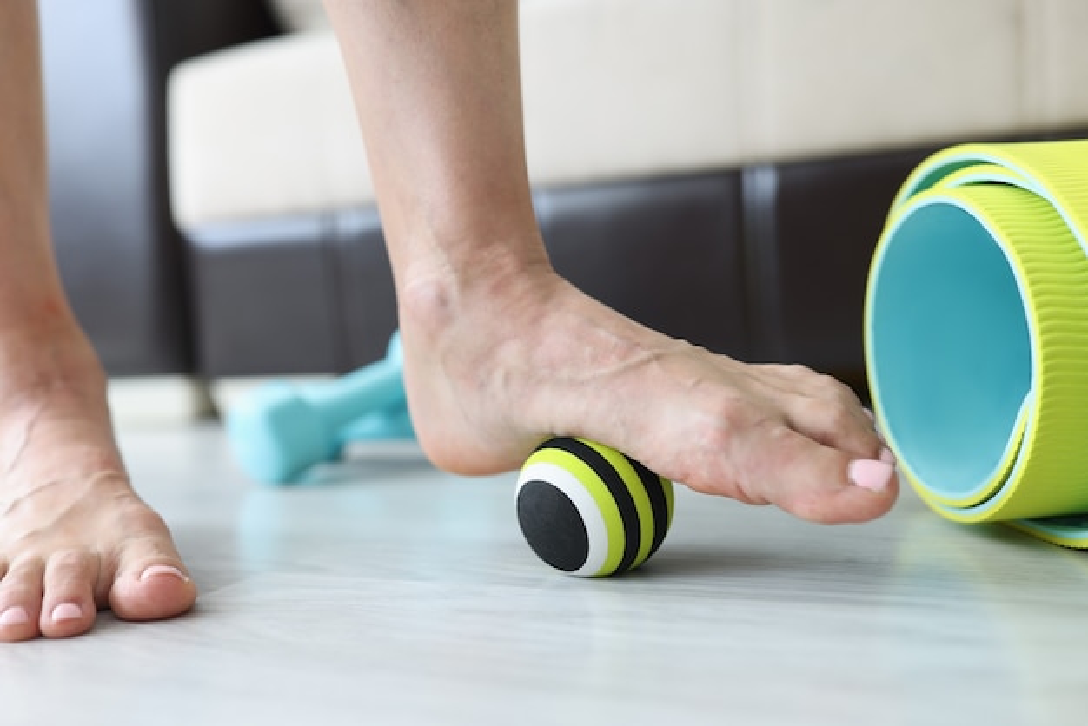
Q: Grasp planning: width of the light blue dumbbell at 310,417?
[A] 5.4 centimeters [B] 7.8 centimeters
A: [A] 5.4 centimeters
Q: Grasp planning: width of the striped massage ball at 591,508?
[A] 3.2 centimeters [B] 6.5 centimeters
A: [B] 6.5 centimeters
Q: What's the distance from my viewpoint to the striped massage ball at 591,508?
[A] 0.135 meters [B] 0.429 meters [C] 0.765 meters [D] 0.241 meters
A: [C] 0.765 meters
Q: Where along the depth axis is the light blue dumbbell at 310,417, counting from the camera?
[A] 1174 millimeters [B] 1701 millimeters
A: [A] 1174 millimeters
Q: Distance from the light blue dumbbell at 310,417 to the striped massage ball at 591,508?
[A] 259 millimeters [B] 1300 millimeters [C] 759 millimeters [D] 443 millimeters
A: [D] 443 millimeters
